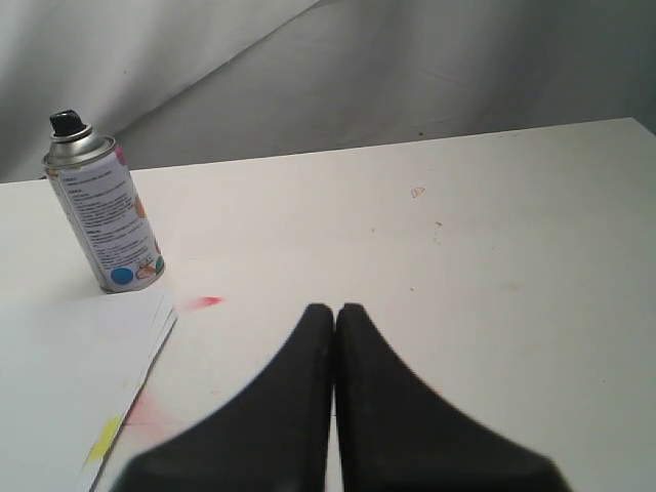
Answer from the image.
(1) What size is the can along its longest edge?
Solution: 16.6 centimetres
